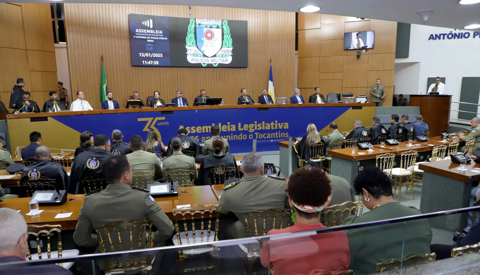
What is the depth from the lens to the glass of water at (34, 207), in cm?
262.1
